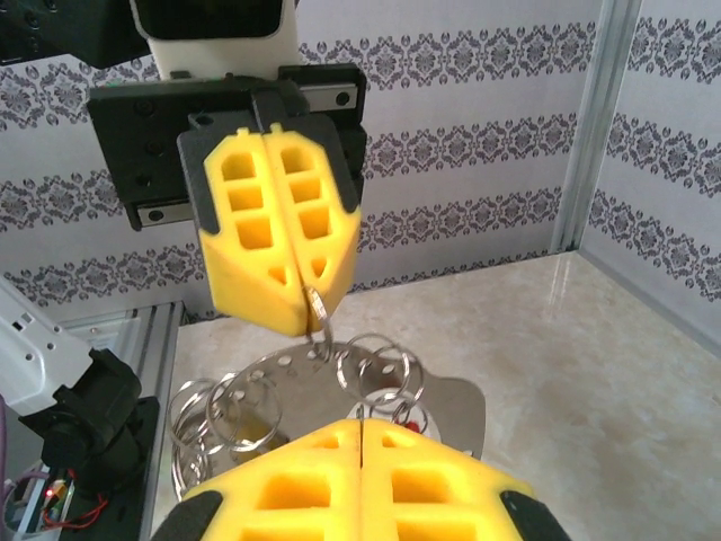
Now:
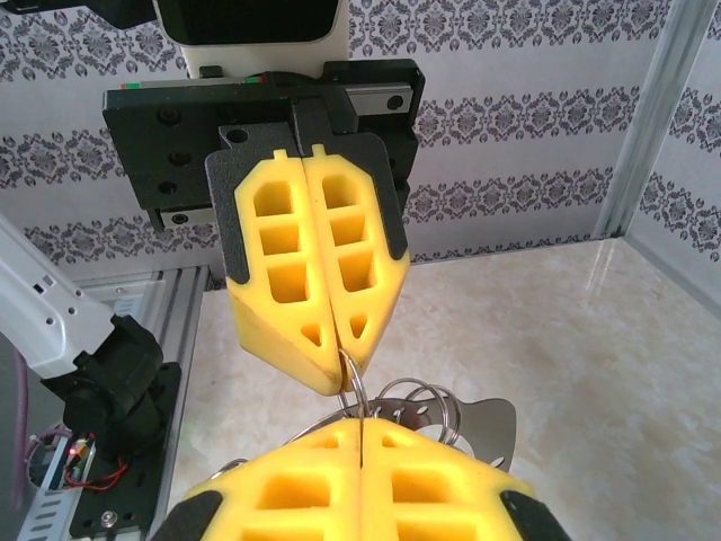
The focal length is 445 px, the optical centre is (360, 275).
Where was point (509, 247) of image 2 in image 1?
[473, 266]
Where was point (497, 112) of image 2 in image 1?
[450, 141]
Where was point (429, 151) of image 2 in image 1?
[390, 180]
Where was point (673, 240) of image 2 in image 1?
[620, 250]
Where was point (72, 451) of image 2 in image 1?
[50, 492]
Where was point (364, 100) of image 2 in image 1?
moved
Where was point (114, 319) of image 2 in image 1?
[92, 353]
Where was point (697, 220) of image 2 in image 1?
[639, 230]
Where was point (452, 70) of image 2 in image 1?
[405, 105]
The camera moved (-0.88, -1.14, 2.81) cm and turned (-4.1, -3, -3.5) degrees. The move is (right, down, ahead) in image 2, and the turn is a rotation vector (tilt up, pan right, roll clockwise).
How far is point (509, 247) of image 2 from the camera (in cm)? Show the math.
In image 1: (473, 266)
Lens distortion: small
Corrected for the turn = (473, 266) rotated by (4.1, 3, 3.5) degrees = (500, 241)
Shift in x = 500 - 509 = -9 px, too small to triangulate
Depth ≈ 82.6 cm
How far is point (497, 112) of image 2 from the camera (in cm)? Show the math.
In image 1: (450, 141)
Lens distortion: small
Corrected for the turn = (450, 141) rotated by (4.1, 3, 3.5) degrees = (486, 110)
Shift in x = 486 - 497 = -11 px
Pixels from centre = 486 - 360 = 126 px
Depth = (focal length · move right - pixels from centre · move ahead) / shift = (445 · (-0.88) - 126 · 2.81) / (-11) = (-391.6 - 354.06) / (-11) = -745.66 / (-11) = 67.8 cm
